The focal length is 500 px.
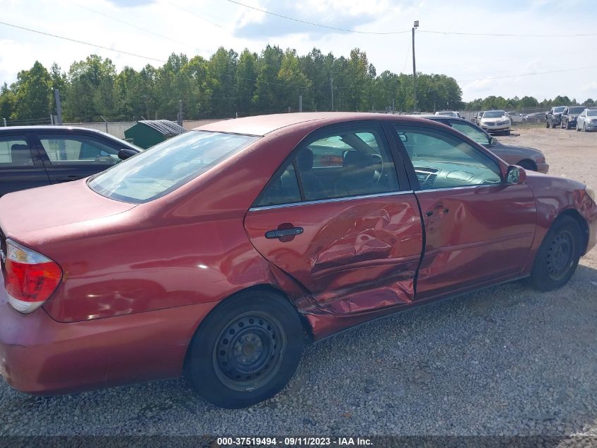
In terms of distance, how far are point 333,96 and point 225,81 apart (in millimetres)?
14100

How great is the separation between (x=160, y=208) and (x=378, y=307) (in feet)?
5.11

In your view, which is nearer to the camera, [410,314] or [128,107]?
[410,314]

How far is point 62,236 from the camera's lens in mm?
2388

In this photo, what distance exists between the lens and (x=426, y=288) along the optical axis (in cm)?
356

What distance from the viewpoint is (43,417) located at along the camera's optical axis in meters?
2.77

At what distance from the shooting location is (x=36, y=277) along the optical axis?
2.33 meters

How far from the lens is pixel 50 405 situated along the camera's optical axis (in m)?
2.88

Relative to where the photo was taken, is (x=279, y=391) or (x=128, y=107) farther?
(x=128, y=107)

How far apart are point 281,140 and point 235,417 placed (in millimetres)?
1602

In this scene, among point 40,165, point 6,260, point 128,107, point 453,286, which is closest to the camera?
point 6,260

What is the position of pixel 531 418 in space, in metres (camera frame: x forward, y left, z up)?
(2.78, -1.29, -1.07)

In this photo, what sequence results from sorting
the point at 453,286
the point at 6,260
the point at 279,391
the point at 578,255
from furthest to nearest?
the point at 578,255 > the point at 453,286 > the point at 279,391 > the point at 6,260

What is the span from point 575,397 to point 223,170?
244 centimetres

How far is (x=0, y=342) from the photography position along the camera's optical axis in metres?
2.38

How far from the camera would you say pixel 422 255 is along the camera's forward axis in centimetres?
347

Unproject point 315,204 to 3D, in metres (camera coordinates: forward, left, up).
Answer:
(3.01, -0.10, 0.12)

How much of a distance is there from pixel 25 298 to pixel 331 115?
85.0 inches

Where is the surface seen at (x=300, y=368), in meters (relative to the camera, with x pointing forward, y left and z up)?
(3.30, -0.02, -0.95)

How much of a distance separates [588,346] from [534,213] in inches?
43.7

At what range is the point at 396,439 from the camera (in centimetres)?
260

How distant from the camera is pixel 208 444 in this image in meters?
2.56

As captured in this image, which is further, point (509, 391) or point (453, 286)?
point (453, 286)
